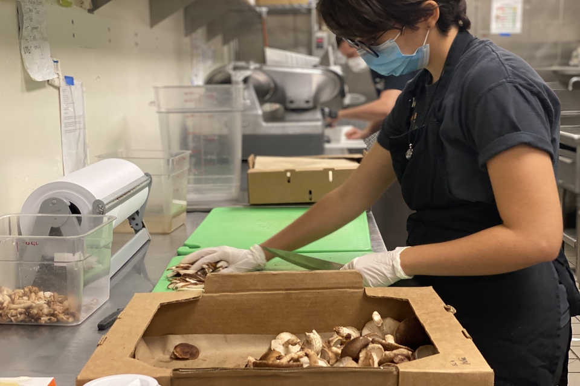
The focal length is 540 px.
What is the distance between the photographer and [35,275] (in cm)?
104

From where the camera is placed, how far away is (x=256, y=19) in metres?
4.16

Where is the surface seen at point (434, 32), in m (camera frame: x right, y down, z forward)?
(0.31, -0.35, 1.17)

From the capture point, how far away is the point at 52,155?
153 centimetres

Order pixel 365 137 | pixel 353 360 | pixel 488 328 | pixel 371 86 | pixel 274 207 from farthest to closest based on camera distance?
1. pixel 371 86
2. pixel 365 137
3. pixel 274 207
4. pixel 488 328
5. pixel 353 360

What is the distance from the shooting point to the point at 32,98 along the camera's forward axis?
141cm

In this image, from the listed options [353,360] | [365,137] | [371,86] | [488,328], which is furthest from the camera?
[371,86]

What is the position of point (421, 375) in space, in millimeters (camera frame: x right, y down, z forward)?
(155, 215, 630)

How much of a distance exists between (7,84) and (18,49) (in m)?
0.10

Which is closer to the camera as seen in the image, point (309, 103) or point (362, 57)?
point (362, 57)

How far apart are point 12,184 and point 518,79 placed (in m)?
1.18

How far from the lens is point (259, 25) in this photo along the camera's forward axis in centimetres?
429

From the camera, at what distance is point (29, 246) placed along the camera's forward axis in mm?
1033

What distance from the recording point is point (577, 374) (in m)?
2.30

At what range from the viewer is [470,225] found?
3.78 feet

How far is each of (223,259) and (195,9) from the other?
2299 millimetres

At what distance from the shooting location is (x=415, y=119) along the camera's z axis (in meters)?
1.27

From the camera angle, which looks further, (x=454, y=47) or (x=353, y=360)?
(x=454, y=47)

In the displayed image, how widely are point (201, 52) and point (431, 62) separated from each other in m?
2.87

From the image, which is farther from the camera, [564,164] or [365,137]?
[365,137]

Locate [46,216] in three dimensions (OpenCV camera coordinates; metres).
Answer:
(-0.52, 0.05, 1.14)

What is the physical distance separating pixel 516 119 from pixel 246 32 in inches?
153

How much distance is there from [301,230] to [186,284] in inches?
14.4
